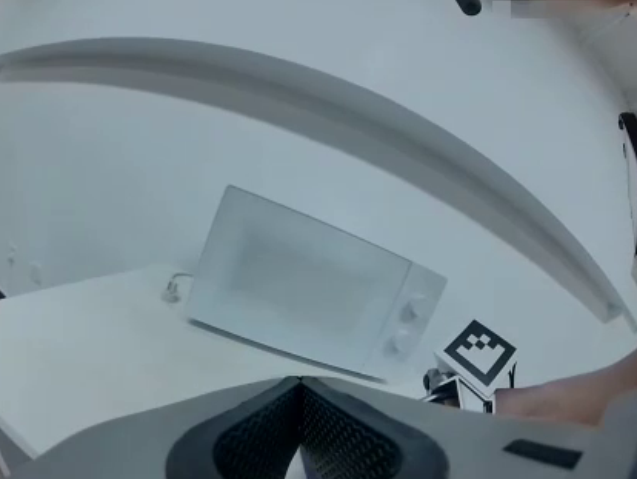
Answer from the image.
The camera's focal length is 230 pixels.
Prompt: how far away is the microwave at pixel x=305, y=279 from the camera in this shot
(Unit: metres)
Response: Approx. 0.395 metres

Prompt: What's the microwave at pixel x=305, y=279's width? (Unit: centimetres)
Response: Approx. 25.1 centimetres

